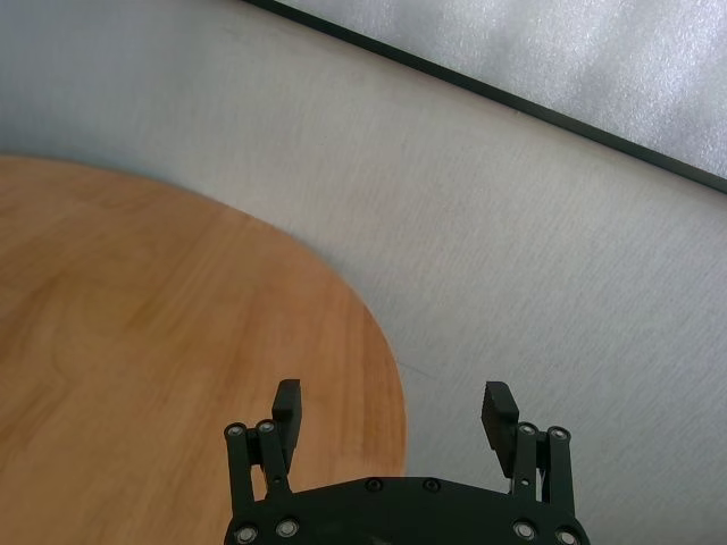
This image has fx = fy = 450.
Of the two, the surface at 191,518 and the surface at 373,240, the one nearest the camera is the surface at 191,518.
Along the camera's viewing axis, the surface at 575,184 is 18.7 inches out.
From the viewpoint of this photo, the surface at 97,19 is 21.4 inches away.
